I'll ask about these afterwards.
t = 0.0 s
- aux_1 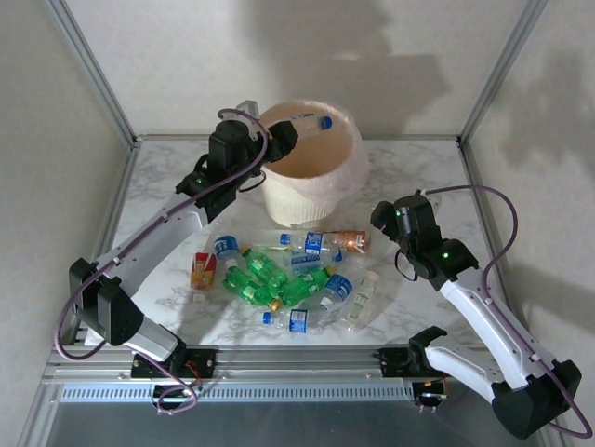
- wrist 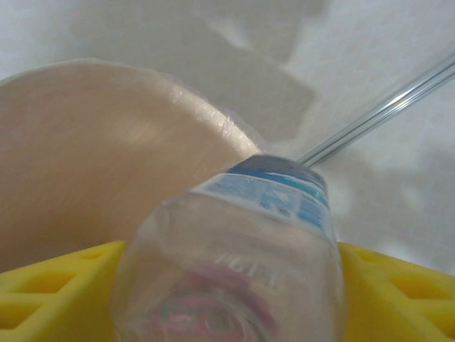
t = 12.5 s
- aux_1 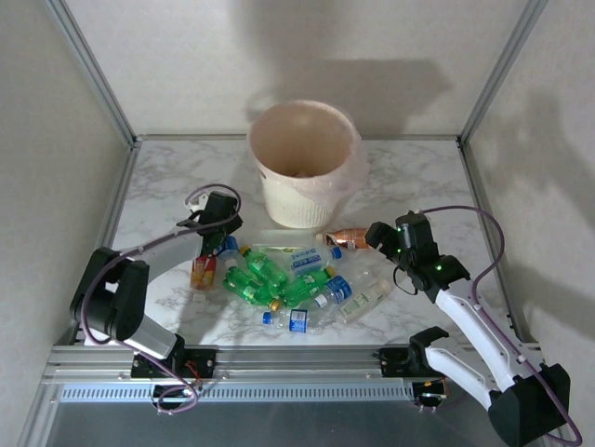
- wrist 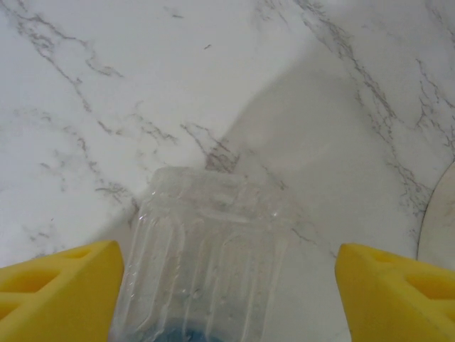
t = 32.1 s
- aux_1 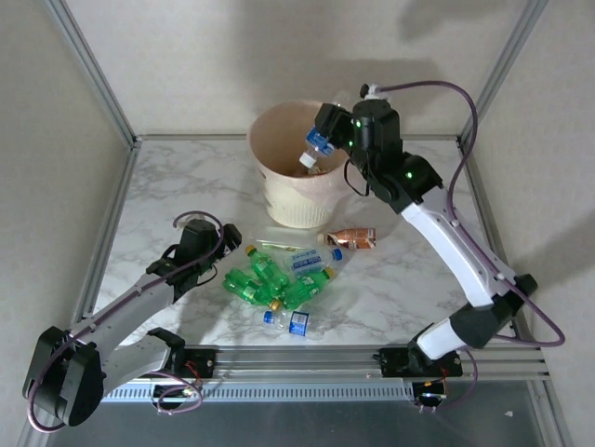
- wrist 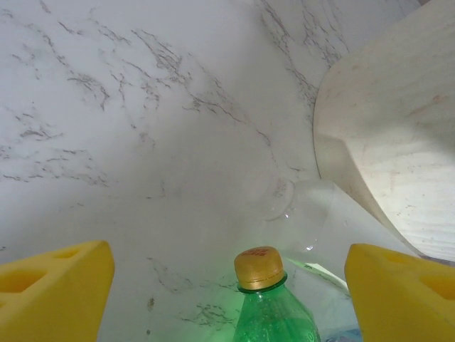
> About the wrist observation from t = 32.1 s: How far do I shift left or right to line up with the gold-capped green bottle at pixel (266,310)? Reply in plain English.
Just about 2.3 centimetres to the right.
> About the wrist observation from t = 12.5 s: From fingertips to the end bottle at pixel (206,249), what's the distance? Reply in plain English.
About 5.7 centimetres from the end bottle at pixel (206,249).
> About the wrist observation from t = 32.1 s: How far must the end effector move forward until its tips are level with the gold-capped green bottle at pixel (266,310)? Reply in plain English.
About 3.6 centimetres.
